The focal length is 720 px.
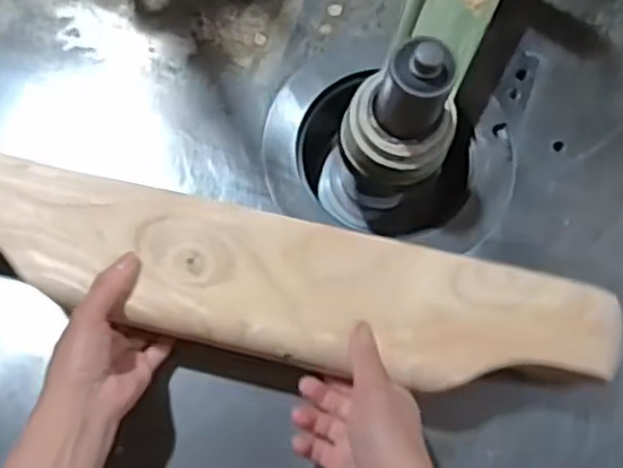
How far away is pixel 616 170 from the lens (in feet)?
2.07

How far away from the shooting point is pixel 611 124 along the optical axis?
648 millimetres

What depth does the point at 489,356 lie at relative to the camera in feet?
1.64

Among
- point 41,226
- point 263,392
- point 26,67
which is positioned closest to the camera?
point 41,226

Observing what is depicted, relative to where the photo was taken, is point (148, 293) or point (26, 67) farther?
point (26, 67)

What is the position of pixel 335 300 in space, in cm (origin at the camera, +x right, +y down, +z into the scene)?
(1.7, 4.7, 50.7)

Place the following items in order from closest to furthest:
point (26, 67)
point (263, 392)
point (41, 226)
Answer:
point (41, 226), point (263, 392), point (26, 67)

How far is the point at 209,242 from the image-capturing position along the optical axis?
0.51 meters

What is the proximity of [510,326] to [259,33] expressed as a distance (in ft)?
1.12

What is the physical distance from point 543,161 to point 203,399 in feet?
1.16

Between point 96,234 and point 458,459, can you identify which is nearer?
point 96,234

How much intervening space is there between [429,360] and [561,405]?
5.74 inches

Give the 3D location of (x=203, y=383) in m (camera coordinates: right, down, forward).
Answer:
(-0.084, 0.117, 0.555)

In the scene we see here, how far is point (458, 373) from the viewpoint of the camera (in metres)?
0.50

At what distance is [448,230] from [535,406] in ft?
0.51

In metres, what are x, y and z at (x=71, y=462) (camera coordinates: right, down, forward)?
(-0.148, 0.142, 0.435)

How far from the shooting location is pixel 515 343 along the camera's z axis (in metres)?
0.50

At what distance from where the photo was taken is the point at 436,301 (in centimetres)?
51.0

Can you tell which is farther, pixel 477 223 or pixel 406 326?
pixel 477 223

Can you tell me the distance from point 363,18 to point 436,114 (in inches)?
6.87

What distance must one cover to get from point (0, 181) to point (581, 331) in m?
0.42

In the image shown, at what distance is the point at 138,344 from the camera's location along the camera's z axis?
1.771ft

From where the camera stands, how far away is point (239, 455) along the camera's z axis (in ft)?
1.80
